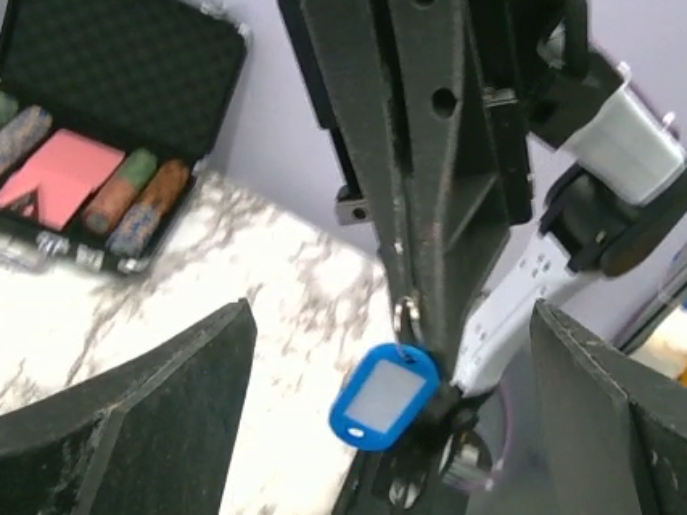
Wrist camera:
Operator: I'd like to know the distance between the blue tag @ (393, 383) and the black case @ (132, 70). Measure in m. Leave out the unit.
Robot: 0.826
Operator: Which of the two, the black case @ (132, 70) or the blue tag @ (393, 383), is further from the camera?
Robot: black case
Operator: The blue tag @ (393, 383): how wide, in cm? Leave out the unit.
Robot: 2.2
